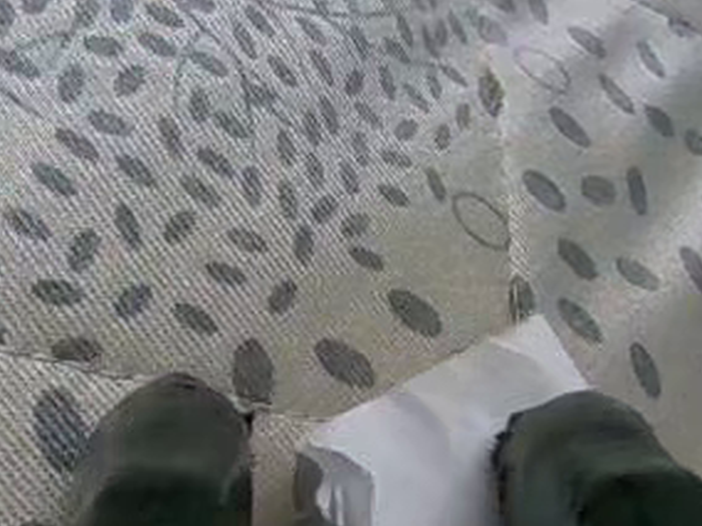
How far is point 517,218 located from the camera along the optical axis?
15.3cm

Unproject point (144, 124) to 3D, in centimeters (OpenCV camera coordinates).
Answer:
(-2.4, -1.6, 11.8)

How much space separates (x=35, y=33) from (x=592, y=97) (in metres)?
0.100

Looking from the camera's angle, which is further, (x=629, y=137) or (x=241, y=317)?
(x=629, y=137)

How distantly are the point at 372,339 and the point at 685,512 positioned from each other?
0.057 metres

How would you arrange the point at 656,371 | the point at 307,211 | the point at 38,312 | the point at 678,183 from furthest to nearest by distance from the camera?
1. the point at 678,183
2. the point at 656,371
3. the point at 307,211
4. the point at 38,312

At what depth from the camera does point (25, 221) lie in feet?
0.341

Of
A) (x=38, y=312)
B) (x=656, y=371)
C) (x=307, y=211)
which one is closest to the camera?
(x=38, y=312)

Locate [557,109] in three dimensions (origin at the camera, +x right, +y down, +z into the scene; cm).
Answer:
(3.3, -2.4, 17.1)

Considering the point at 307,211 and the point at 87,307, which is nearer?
the point at 87,307

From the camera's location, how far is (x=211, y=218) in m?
0.117

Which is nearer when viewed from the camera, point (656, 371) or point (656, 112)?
point (656, 371)

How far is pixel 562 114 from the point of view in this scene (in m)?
0.171

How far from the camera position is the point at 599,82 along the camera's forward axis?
18.2 cm

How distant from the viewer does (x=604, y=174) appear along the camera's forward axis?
17.1 centimetres

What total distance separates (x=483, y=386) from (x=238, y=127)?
0.045 metres

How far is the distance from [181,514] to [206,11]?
0.074 metres

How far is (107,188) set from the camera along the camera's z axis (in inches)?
4.37

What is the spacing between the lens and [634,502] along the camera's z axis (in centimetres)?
7.3

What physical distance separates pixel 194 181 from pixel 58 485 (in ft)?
0.133

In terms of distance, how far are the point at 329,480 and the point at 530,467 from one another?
0.022 meters

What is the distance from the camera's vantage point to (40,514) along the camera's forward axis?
9.1 cm

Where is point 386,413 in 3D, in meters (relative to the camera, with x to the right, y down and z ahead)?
(0.004, 0.018, 0.119)
